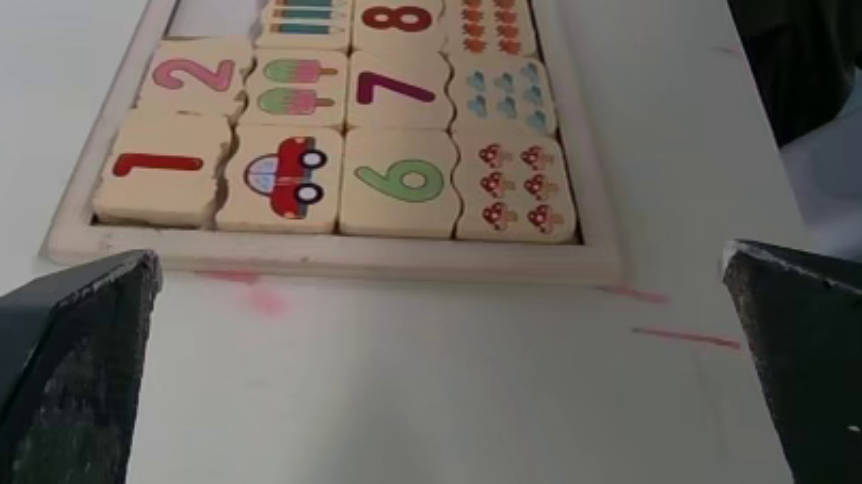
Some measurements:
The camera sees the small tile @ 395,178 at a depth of 0.21 m.
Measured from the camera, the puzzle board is 0.23 m away.
